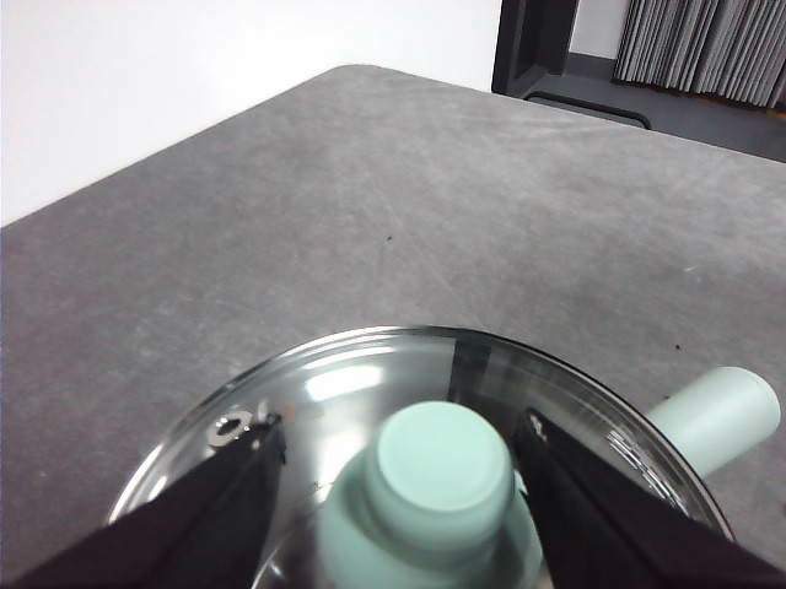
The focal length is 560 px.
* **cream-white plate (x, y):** Not in frame.
* **lid knob position in the image:** (442, 460)
